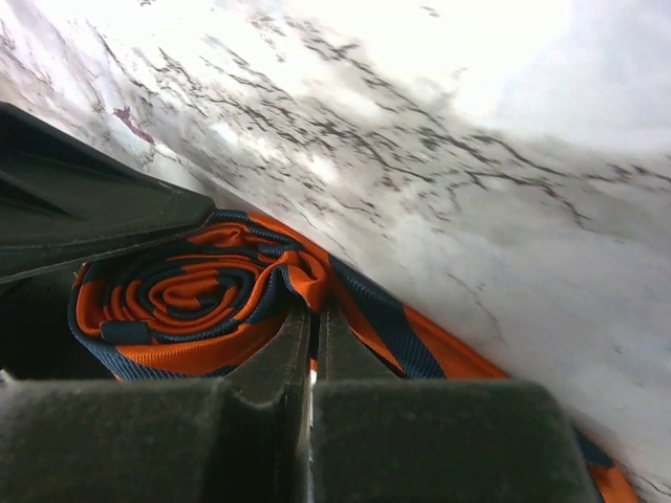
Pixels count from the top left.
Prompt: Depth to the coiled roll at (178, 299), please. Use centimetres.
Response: 13.9

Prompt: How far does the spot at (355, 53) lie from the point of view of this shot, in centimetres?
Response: 8.0

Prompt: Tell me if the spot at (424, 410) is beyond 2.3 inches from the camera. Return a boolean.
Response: False

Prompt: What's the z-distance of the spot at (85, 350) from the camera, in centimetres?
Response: 18.0

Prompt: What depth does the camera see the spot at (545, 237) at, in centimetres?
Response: 7.7

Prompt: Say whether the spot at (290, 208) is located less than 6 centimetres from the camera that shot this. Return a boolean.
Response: False

